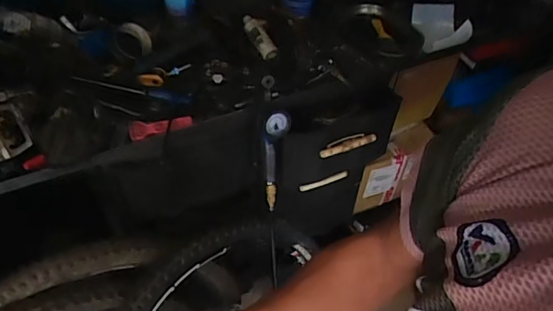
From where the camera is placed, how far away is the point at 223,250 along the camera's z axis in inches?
40.64

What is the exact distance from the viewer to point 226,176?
101.9 centimetres

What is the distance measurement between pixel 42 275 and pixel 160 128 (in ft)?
1.181

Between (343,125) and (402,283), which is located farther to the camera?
(343,125)

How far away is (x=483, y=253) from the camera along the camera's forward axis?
10.55 inches

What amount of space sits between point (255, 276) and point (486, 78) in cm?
95.3

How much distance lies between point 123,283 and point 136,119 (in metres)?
0.340

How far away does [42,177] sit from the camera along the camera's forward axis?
2.628 ft

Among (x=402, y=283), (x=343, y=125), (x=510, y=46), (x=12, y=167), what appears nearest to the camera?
(x=402, y=283)

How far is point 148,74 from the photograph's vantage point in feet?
3.181

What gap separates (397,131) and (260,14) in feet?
1.903

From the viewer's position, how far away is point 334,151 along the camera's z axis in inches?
39.02

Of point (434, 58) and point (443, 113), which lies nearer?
point (434, 58)

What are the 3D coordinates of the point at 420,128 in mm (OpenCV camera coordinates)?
(449, -85, 1413)

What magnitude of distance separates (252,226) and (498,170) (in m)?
0.806

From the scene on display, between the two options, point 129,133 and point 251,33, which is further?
point 251,33

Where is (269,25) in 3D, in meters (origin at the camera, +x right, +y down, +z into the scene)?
(-0.016, -0.305, 1.062)

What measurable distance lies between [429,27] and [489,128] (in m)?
0.877

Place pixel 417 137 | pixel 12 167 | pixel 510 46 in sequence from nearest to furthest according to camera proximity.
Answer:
pixel 12 167 < pixel 510 46 < pixel 417 137

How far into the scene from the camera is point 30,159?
79.8 cm

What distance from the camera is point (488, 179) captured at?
0.937ft

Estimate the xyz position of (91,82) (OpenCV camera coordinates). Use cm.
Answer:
(-36.7, -14.4, 89.9)

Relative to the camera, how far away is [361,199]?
1.495 m
